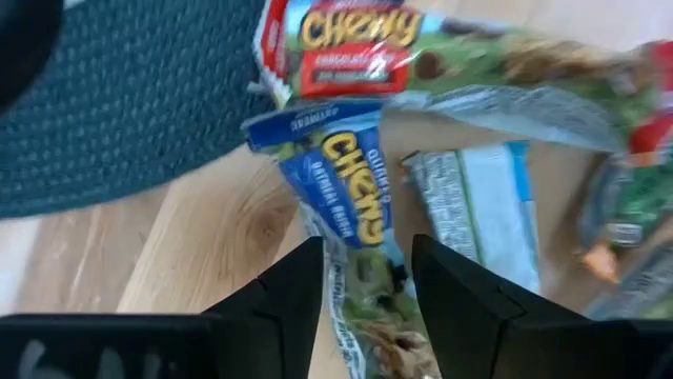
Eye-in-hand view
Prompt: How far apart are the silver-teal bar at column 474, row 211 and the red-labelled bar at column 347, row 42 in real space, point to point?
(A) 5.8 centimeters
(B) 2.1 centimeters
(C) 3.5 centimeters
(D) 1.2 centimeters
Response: A

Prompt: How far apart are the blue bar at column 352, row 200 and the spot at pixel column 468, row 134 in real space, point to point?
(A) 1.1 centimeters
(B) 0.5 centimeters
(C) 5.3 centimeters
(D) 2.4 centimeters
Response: C

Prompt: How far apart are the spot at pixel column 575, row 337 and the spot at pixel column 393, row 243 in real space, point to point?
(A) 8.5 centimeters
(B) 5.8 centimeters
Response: B

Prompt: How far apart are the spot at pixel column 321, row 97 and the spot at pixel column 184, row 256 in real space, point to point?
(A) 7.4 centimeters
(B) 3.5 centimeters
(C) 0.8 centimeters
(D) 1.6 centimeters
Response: A

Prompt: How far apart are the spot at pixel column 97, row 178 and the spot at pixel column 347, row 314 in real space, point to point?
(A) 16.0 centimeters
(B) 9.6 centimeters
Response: B

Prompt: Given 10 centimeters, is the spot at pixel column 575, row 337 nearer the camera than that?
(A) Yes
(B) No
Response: A

